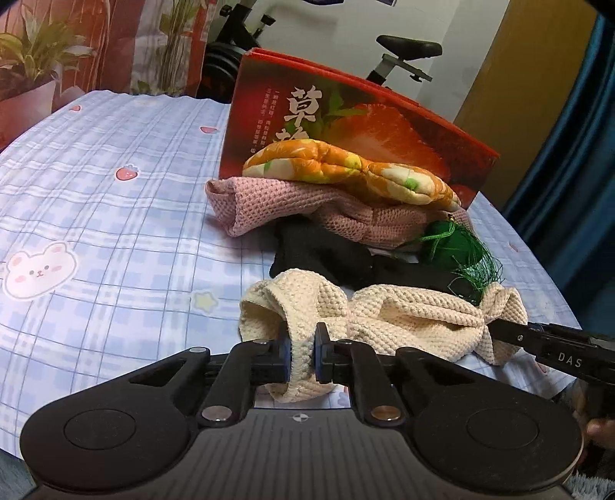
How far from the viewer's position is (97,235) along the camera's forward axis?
18.6cm

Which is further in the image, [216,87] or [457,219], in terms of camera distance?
[216,87]

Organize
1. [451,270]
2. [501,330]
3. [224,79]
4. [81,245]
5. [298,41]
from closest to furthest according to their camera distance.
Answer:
[81,245] → [501,330] → [451,270] → [224,79] → [298,41]

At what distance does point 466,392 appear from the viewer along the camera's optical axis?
0.061 m

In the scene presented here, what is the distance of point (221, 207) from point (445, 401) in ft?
0.634

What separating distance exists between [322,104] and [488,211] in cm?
49.4

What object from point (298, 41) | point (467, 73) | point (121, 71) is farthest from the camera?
point (298, 41)

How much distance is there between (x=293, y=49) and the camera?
104.9 centimetres

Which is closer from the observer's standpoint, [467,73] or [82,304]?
[82,304]

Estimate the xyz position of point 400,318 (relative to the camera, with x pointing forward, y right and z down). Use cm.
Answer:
(19.0, 6.9, 4.0)

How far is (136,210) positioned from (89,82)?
48.5 centimetres

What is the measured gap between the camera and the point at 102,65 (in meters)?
0.400

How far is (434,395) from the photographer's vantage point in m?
0.062

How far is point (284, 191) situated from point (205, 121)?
291 millimetres

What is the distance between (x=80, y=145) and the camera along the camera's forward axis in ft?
0.844

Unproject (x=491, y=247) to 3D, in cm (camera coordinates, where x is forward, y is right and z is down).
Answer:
(39.6, 31.2, -2.4)

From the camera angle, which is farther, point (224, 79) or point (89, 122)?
point (224, 79)

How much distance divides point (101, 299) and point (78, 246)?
5.8 cm

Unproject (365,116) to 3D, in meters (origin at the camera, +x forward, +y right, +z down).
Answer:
(0.234, 0.059, -0.133)

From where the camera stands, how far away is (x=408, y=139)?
252mm

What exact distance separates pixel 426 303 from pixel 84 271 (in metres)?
0.247

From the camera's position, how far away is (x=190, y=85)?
2.664 ft

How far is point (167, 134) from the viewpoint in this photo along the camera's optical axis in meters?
0.329
